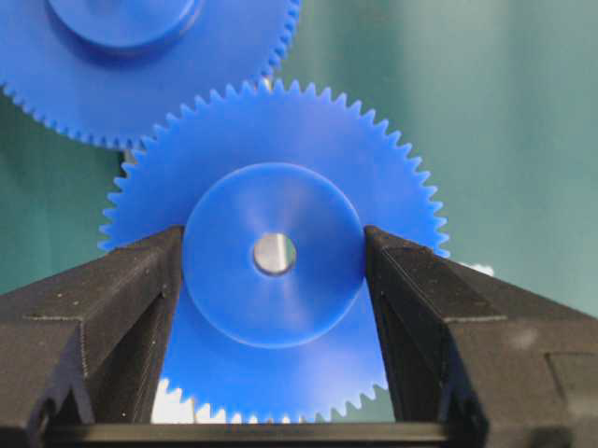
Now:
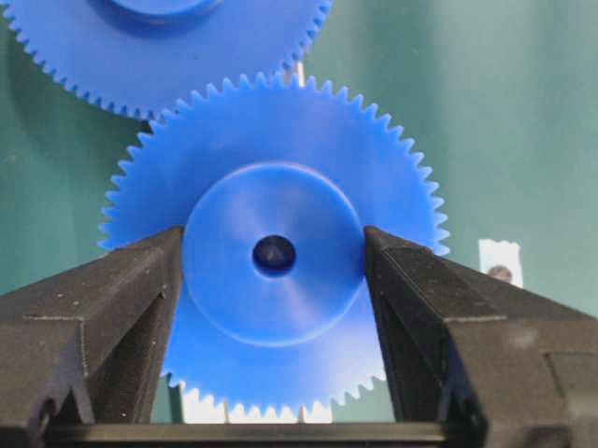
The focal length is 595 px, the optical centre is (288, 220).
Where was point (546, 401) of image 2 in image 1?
on the gripper
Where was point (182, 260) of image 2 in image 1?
moved
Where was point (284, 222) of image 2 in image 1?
moved
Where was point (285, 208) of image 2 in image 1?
moved
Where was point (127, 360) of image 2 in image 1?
on the gripper
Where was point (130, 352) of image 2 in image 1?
on the gripper
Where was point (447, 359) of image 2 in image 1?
on the gripper
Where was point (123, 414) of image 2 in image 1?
on the gripper
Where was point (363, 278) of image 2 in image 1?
moved
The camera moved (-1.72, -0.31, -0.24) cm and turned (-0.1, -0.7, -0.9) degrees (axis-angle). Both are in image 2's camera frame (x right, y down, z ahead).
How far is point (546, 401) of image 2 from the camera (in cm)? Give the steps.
Match in image 1: it moves with the camera, so can't triangulate
Depth by eye ≈ 7.4 cm
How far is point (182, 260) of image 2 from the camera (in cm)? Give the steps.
Match in image 1: it moved, so can't triangulate
Depth by eye ≈ 15.3 cm
